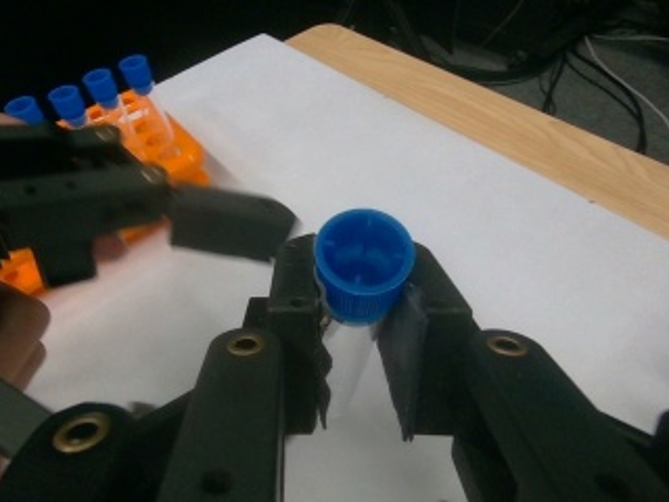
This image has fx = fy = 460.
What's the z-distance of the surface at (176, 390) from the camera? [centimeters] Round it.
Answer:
26 centimeters
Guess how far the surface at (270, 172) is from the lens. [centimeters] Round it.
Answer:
37 centimeters
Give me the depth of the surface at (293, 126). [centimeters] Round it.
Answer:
41 centimeters
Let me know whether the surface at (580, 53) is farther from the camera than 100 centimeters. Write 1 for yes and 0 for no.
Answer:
1
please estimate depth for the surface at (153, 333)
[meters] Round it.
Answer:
0.28 meters
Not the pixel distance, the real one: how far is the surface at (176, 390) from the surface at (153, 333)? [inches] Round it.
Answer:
2 inches
